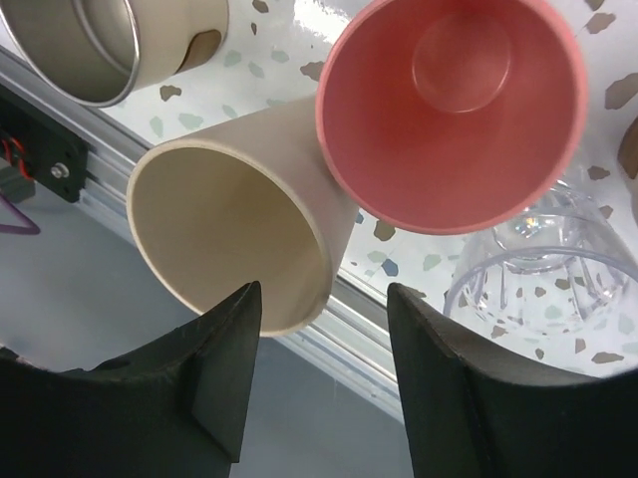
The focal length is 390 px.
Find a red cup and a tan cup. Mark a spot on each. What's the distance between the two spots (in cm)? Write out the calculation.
Red cup: pixel (453, 100), depth ≈ 20.9 cm
Tan cup: pixel (98, 50), depth ≈ 21.0 cm
Gap in the image plane ≈ 19.3 cm
Depth gap = 21.0 - 20.9 = 0.1 cm
Straight-line distance = √(gap in the image plane² + depth gap²) = √(19.3² + 0.1²) = 19.3 cm
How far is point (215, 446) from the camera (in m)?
0.087
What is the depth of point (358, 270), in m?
0.298
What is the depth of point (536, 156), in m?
0.125
